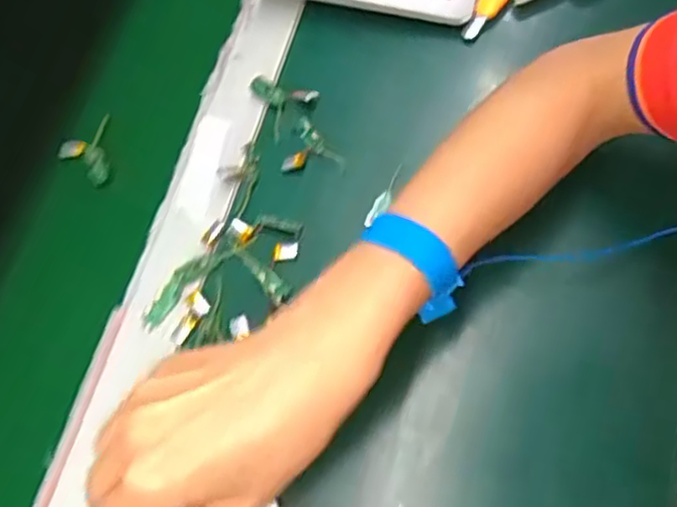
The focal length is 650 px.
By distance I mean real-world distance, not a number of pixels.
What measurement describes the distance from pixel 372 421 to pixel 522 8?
313 mm

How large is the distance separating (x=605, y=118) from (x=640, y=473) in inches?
8.29

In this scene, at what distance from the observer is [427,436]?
1.215 ft

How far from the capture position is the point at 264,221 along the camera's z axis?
427 mm

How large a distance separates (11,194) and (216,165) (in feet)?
1.346

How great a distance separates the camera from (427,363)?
39.4 cm

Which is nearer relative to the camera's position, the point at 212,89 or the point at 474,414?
the point at 474,414

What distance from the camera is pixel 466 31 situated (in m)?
0.452

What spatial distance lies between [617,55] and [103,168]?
0.342 m

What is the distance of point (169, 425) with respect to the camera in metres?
0.272

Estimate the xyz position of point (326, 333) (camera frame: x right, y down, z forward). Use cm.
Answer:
(-0.4, 3.4, 28.8)

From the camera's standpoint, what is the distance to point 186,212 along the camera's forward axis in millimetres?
440

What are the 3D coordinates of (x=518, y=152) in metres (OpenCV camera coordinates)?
(0.097, -0.054, 0.335)

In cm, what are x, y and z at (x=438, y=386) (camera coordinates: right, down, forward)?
(6.1, 7.9, 39.0)

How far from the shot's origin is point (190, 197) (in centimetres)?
44.3

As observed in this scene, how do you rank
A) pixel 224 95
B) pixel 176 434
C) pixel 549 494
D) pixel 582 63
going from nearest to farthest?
pixel 176 434
pixel 582 63
pixel 549 494
pixel 224 95

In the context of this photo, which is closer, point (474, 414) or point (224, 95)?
point (474, 414)

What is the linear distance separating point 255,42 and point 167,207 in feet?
0.431

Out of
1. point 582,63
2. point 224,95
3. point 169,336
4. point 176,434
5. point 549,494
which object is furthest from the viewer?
point 224,95

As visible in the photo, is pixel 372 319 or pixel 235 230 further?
pixel 235 230

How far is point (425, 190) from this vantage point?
343 millimetres

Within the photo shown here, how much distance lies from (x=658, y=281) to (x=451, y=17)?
0.755 feet

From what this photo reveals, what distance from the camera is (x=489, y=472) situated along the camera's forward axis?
385 mm
